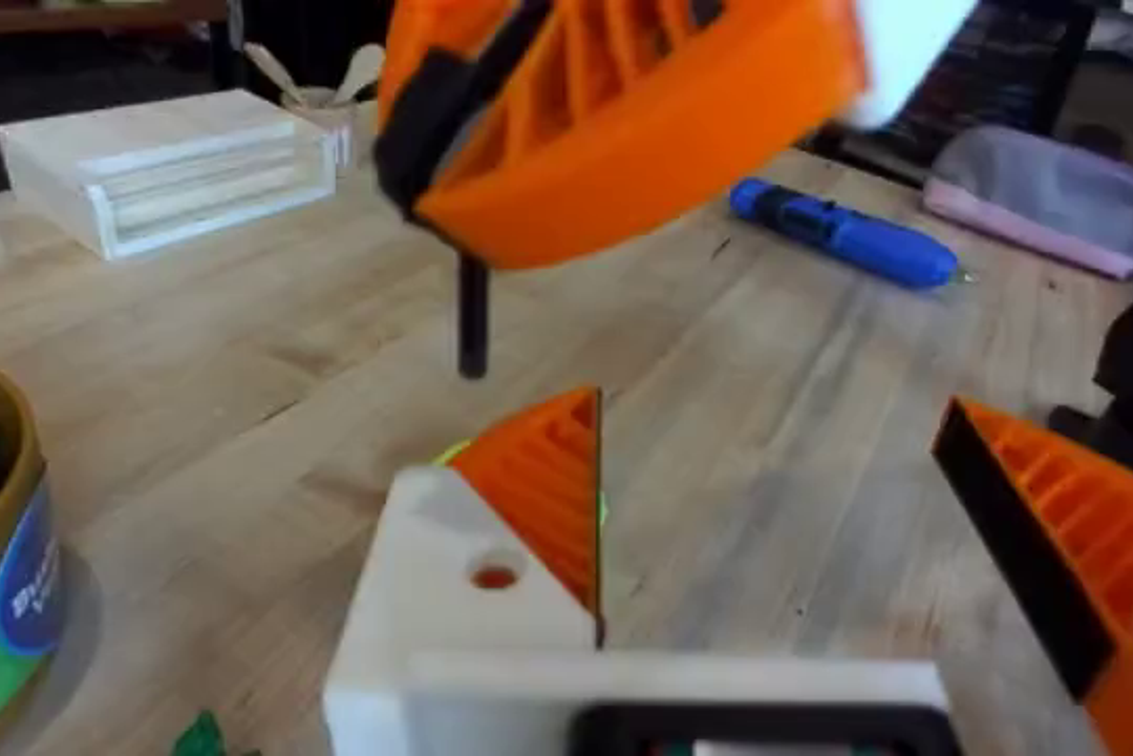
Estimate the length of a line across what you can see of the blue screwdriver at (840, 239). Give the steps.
True size ≈ 4.8 cm
Edge pixels: (834, 259), (852, 207)
Size in pixels = sqrt((852 - 834)^2 + (259 - 207)^2) = 55 px
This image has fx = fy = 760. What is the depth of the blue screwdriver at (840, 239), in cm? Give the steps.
Depth = focal length * true size / size in pixels = 760 * 4.8 / 55 = 66.3 cm
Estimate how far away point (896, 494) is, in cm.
45.0
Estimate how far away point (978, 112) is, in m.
1.667
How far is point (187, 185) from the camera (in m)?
0.539
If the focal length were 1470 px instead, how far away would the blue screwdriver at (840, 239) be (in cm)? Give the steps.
Depth = focal length * true size / size in pixels = 1470 * 4.8 / 55 = 128.3 cm
